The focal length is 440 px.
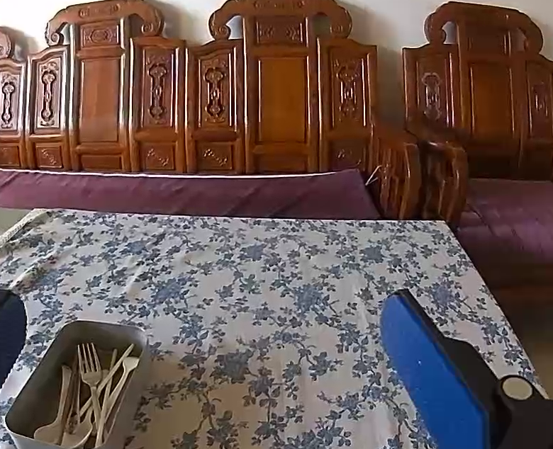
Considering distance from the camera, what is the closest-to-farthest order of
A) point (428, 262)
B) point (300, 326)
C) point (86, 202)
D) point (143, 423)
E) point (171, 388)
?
point (143, 423) < point (171, 388) < point (300, 326) < point (428, 262) < point (86, 202)

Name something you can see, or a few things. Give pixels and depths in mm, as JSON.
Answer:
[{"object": "utensils", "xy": [96, 395], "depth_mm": 468}]

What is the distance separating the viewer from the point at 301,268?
0.796 m

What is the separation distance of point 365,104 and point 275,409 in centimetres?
125.2

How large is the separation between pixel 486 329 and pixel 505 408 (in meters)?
0.635

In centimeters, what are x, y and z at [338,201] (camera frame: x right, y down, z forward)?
(19.1, -6.8, 133.4)

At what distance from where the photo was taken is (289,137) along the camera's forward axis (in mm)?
1555

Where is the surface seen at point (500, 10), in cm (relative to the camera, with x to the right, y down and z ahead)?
(90.5, -77.9, 138.6)

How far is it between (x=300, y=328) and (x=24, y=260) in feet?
1.811

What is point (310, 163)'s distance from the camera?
1571 mm

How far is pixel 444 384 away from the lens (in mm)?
85

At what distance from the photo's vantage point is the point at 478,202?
1.265 metres

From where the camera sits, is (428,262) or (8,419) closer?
(8,419)

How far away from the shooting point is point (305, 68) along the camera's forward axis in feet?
4.922

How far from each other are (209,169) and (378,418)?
1.256 m

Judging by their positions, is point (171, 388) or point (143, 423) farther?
point (171, 388)

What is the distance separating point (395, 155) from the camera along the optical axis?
1.159 meters

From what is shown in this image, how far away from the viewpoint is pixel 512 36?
141.4 centimetres
